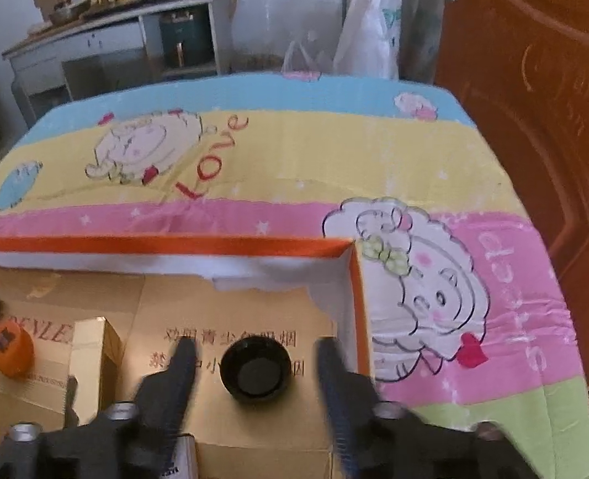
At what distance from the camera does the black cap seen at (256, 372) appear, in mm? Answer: 135 mm
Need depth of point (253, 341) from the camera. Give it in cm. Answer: 14.0 cm
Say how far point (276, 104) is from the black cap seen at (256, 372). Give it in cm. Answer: 26.1 cm
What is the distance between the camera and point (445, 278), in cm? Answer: 18.4 cm
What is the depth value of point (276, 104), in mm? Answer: 316 mm
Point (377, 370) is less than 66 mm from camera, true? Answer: no
